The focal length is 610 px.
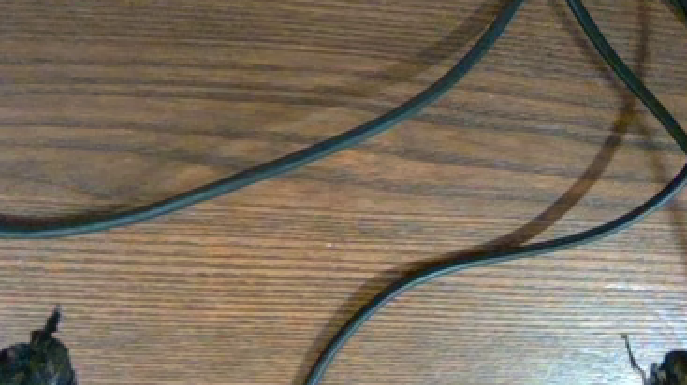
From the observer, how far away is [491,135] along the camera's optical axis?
17.9 centimetres

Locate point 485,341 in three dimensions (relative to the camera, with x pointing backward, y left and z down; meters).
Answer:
(-0.182, -0.043, 0.044)

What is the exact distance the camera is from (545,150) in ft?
0.59

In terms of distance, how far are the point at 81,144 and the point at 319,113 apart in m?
0.07

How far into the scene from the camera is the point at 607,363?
0.19 meters

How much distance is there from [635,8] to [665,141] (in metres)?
0.04

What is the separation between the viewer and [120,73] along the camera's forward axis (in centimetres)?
16.9

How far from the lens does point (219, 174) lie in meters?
0.17

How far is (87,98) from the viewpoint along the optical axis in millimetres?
168

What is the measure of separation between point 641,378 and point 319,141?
12.4cm

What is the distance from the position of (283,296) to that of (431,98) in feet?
0.23

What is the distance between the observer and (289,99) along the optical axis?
0.17 m

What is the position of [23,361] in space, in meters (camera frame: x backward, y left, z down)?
(-0.085, 0.043, 0.023)

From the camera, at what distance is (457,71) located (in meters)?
0.17

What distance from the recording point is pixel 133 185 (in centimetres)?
17.1

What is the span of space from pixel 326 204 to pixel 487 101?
2.23 inches

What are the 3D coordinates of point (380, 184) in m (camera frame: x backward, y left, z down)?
(-0.177, -0.011, -0.003)

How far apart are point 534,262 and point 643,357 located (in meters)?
0.05
